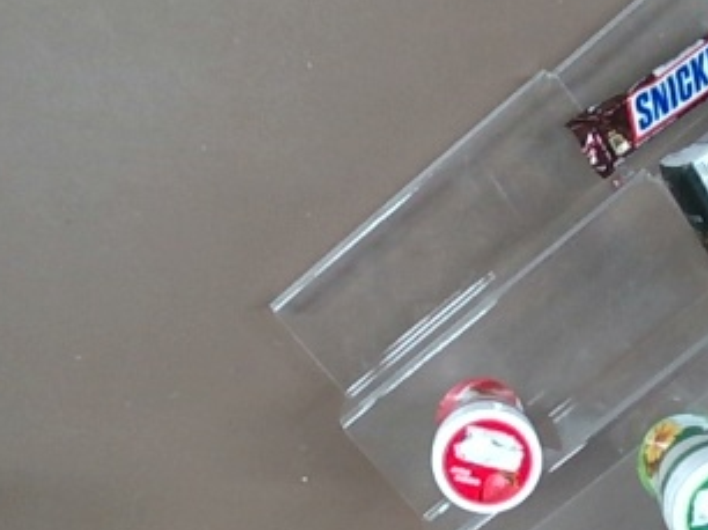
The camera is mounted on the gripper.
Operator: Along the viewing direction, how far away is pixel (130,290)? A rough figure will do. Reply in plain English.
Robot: The camera's distance to pixel (130,290) comes out to 612 mm.
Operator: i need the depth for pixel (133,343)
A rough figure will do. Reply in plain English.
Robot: Looking through the camera, pixel (133,343) is about 616 mm away.
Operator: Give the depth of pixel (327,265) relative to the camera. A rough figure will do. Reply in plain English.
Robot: In this image, the depth of pixel (327,265) is roughly 595 mm.
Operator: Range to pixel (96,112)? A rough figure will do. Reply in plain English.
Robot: The camera's distance to pixel (96,112) comes out to 602 mm.
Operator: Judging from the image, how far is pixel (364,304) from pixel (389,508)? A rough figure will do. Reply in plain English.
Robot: The segment joining pixel (364,304) and pixel (389,508) has a length of 141 mm.
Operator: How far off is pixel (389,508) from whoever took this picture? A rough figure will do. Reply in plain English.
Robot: The depth at pixel (389,508) is 613 mm.
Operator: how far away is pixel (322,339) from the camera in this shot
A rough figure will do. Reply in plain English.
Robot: By my estimate, pixel (322,339) is 603 mm from the camera.
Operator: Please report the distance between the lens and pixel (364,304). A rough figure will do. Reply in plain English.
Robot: Relative to the camera, pixel (364,304) sits at a depth of 600 mm.
